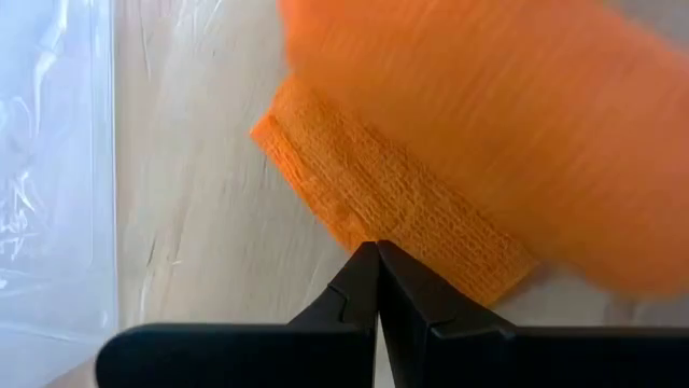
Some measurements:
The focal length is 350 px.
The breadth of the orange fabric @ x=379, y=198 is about 4 centimetres.
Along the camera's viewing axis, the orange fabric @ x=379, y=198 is 11 centimetres out.
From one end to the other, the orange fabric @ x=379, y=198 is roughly 10 centimetres.
